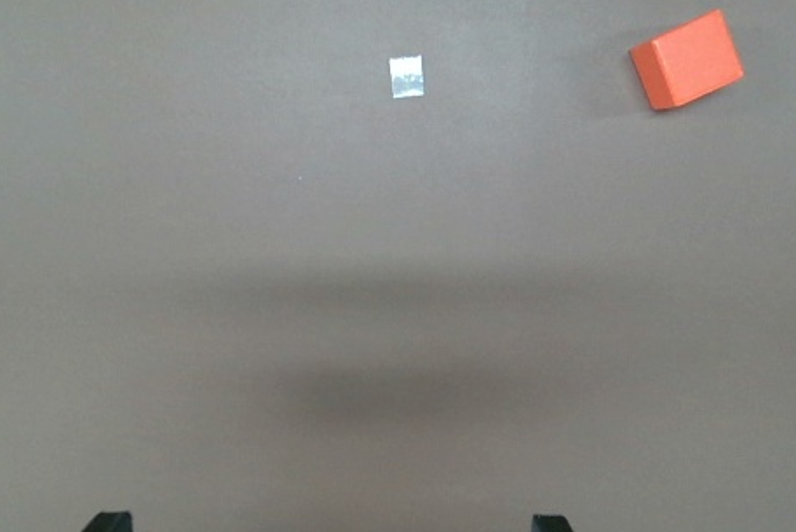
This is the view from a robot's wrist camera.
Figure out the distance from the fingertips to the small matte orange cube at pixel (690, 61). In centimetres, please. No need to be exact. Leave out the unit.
42
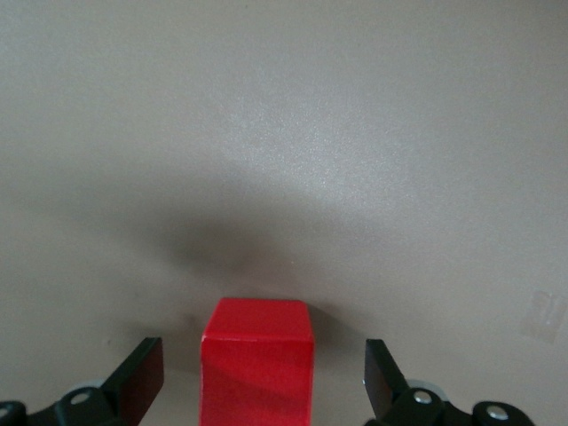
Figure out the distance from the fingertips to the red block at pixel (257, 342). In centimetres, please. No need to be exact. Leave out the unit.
2
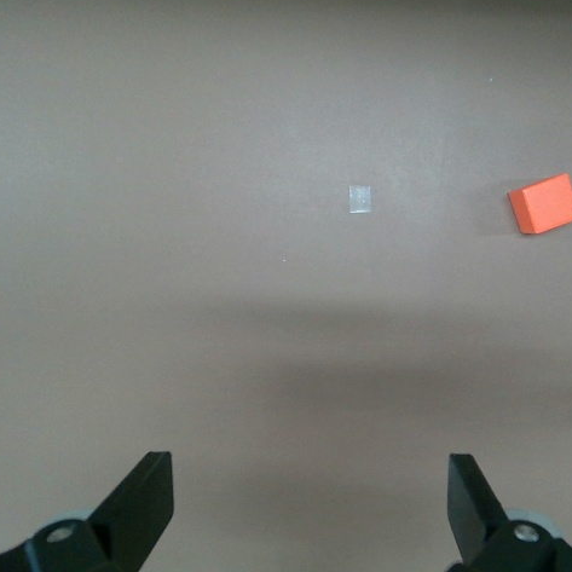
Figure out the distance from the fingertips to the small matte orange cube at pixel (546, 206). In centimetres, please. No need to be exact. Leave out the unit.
41
